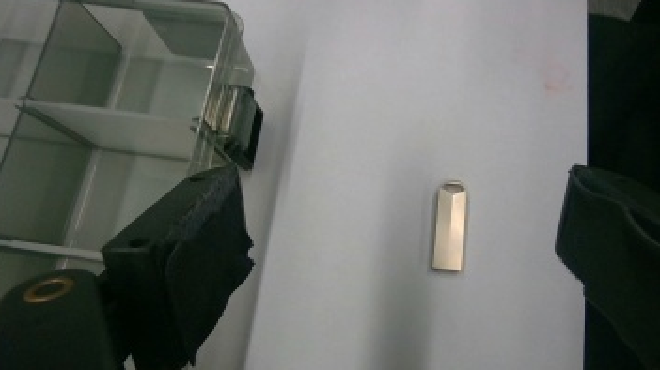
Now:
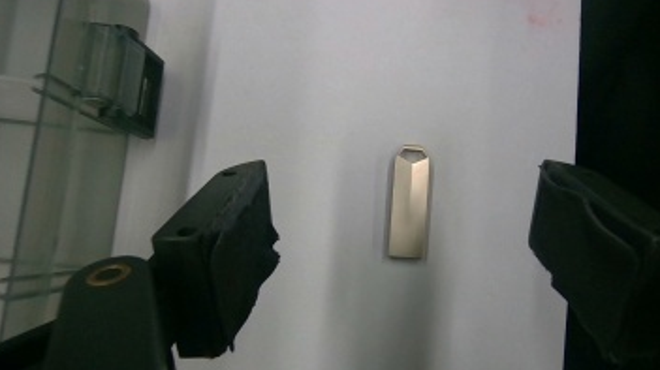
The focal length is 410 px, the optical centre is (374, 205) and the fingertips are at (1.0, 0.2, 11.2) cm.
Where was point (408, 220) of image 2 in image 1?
[449, 240]
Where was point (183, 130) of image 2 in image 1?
[273, 165]
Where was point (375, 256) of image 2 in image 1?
[421, 269]
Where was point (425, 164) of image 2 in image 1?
[463, 195]
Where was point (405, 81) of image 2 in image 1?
[446, 131]
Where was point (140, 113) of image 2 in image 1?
[248, 149]
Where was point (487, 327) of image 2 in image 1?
[517, 333]
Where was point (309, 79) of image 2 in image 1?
[370, 128]
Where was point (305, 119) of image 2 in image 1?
[367, 158]
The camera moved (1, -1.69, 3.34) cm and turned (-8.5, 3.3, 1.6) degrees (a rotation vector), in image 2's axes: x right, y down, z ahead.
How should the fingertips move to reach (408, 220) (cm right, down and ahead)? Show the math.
Same point in image 1: (449, 240)
Lens distortion: small
With the camera's turn undone = (449, 240) rotated by (8.5, -3.3, -1.6) degrees = (425, 177)
Parallax in y = 177 − 220 = -43 px
Pixels from centre = 177 − 205 = -28 px
Depth = (focal length × move down − pixels from centre × move ahead) ÷ parallax = (410 × (-1.69) − (-28) × 3.34) ÷ (-43) = (-692.9 − (-93.52)) ÷ (-43) = -599.38 ÷ (-43) = 13.9 cm
Right of the camera = (x − centre x) × depth ÷ focal length = (408 − 374) × 13.9 ÷ 410 = 1.2 cm
Down from the camera = (y − centre y) × depth ÷ focal length = (220 − 205) × 13.9 ÷ 410 = 0.5 cm
Offset = (right, down, depth) − fingertips = (1.2, 0.5, 13.9) − (1.0, 0.2, 11.2) = (0.2, 0.3, 2.7) cm
Between the fingers? no
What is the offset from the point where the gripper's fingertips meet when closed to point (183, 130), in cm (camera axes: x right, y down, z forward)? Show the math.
Same point in image 1: (273, 165)
Lens distortion: small
With the camera's turn undone = (273, 165) rotated by (8.5, -3.3, -1.6) degrees = (243, 104)
Parallax in x = 243 − 183 = 60 px
Pixels from centre = 243 − 374 = -131 px
Depth = (focal length × move right − pixels from centre × move ahead) ÷ parallax = (410 × 1 − (-131) × 3.34) ÷ 60 = (410 − (-437.54)) ÷ 60 = 847.54 ÷ 60 = 14.1 cm
Right of the camera = (x − centre x) × depth ÷ focal length = (183 − 374) × 14.1 ÷ 410 = -6.6 cm
Down from the camera = (y − centre y) × depth ÷ focal length = (130 − 205) × 14.1 ÷ 410 = -2.6 cm
Offset = (right, down, depth) − fingertips = (-6.6, -2.6, 14.1) − (1.0, 0.2, 11.2) = (-7.6, -2.8, 2.9) cm
Between the fingers? no
